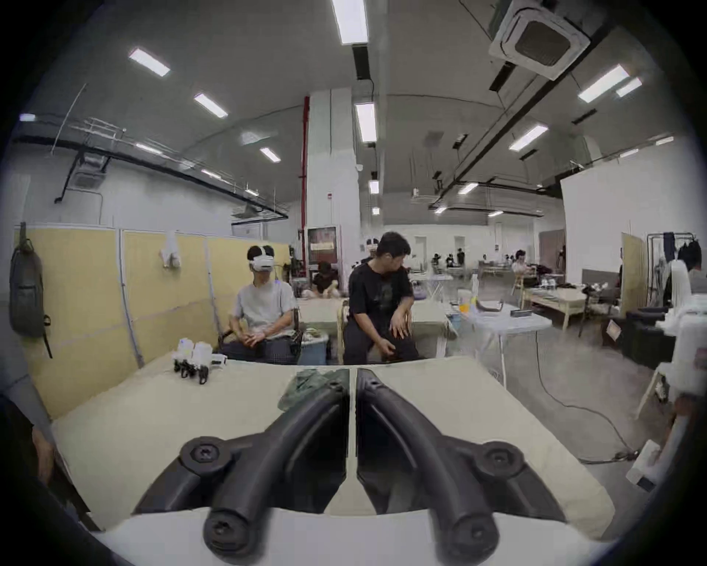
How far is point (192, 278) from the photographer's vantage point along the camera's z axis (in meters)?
1.581

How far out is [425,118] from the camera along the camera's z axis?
4.522 meters

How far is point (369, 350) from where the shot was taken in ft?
4.589

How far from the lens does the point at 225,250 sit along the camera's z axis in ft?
6.861

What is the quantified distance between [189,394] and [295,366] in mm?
578

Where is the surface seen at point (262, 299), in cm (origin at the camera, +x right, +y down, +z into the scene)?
(-68.1, 11.9, 147.5)

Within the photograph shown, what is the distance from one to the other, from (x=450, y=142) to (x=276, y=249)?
6984 mm

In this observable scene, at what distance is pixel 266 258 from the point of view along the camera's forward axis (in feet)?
4.731

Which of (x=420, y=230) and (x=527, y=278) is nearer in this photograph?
(x=527, y=278)

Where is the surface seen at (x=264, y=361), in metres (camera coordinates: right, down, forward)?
(-0.552, 0.486, 1.170)

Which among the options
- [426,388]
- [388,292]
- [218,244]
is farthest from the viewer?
[218,244]

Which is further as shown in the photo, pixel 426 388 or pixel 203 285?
pixel 203 285

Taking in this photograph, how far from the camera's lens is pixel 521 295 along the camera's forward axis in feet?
11.208

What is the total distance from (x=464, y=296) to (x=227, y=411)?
1.353m

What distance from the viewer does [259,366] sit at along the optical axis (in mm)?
1019

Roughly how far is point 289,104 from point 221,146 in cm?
284.5

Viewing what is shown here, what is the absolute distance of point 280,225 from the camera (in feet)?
32.703

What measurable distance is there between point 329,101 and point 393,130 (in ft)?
8.941

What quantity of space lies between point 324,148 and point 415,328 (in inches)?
159.15

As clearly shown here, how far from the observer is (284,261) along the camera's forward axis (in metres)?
3.446

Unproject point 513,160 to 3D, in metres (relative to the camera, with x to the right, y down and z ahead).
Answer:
(6.381, -4.906, 5.816)

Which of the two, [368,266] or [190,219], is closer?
[368,266]

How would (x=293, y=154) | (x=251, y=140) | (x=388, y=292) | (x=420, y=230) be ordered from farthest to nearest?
(x=420, y=230), (x=293, y=154), (x=251, y=140), (x=388, y=292)
